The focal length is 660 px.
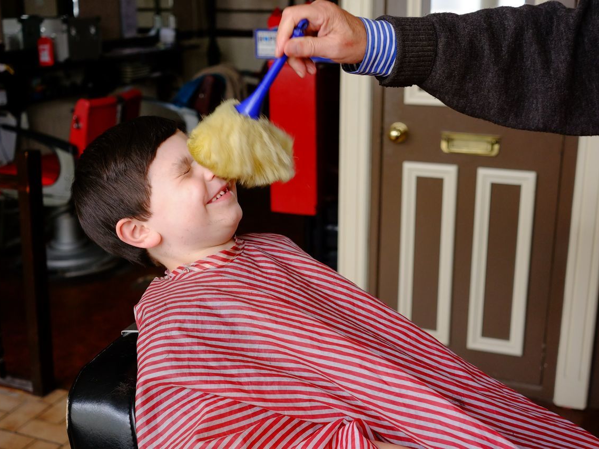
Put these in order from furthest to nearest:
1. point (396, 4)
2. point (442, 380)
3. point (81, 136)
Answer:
point (81, 136)
point (396, 4)
point (442, 380)

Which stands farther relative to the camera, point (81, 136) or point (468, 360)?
point (81, 136)

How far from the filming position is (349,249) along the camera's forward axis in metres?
2.83

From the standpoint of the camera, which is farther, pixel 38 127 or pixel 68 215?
pixel 38 127

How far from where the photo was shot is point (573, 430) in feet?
4.44

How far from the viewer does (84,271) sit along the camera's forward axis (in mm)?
4118

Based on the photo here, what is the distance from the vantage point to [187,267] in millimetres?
1399

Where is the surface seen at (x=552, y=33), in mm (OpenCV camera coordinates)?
(518, -391, 1353)

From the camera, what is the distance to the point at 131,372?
1263 mm

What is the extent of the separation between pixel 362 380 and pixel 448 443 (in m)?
0.19

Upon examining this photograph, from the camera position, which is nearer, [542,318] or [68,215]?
[542,318]

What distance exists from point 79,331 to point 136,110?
1.70 m

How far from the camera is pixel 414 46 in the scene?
127 centimetres

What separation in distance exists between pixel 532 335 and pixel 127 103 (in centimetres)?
286

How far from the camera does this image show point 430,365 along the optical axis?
143 cm

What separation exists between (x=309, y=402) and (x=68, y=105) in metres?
4.93

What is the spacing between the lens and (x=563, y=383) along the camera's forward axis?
2695mm

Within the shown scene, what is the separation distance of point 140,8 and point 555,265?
5.77 meters

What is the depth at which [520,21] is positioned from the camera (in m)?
1.33

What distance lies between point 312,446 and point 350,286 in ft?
1.51

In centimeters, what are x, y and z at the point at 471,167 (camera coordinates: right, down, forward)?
(68, -23, 260)

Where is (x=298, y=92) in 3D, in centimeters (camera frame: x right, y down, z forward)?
(0, -56, 278)

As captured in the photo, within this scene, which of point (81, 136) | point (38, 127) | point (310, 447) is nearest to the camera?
point (310, 447)
